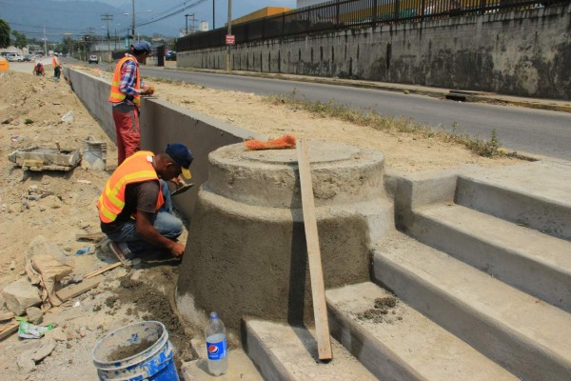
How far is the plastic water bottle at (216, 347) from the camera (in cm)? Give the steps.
Edges: (214, 311), (219, 375)
True size: about 38.6 cm
Size in pixels = sqrt((219 - 214)^2 + (375 - 311)^2) = 64 px
Focal length: about 480 px
Depth = focal length * true size / size in pixels = 480 * 38.6 / 64 = 289.5 cm
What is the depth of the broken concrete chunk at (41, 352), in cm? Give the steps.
Edges: (32, 360), (55, 340)
True size: about 22.5 cm
Size in pixels = sqrt((55 - 32)^2 + (360 - 340)^2) = 30 px
Depth = focal length * true size / size in pixels = 480 * 22.5 / 30 = 360.0 cm
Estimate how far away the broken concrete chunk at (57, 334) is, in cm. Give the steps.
Edges: (44, 334), (67, 334)
True size: about 17.8 cm
Size in pixels = 67 - 44 = 23 px
Depth = focal length * true size / size in pixels = 480 * 17.8 / 23 = 371.5 cm
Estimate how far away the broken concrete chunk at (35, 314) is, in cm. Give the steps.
Edges: (25, 313), (43, 313)
True size: about 14.9 cm
Size in pixels = 43 - 25 = 18 px
Depth = focal length * true size / size in pixels = 480 * 14.9 / 18 = 397.3 cm
